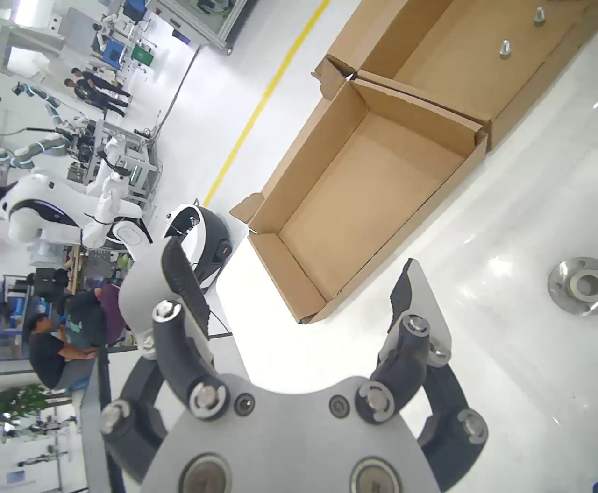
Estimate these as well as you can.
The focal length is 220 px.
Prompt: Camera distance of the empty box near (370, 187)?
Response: Roughly 35.6 centimeters from the viewpoint.

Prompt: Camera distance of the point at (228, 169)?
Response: Roughly 199.1 centimeters from the viewpoint.

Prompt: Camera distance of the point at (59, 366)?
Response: Roughly 221.3 centimeters from the viewpoint.

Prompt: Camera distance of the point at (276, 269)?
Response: Roughly 39.7 centimeters from the viewpoint.

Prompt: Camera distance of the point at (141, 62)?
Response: Roughly 428.9 centimeters from the viewpoint.

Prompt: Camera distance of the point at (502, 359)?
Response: Roughly 22.5 centimeters from the viewpoint.

